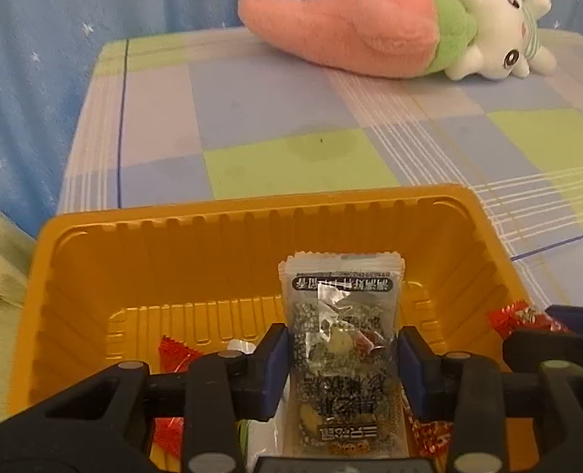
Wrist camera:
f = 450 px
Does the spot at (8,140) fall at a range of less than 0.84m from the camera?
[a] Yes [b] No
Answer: a
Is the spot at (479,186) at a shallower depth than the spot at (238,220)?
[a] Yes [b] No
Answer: b
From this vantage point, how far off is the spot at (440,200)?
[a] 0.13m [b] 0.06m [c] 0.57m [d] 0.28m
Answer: d
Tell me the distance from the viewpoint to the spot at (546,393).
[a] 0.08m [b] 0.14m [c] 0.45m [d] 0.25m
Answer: a
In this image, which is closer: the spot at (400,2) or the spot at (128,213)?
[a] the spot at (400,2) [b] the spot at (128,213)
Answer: b
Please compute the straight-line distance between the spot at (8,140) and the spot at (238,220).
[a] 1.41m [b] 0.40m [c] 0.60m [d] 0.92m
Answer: c
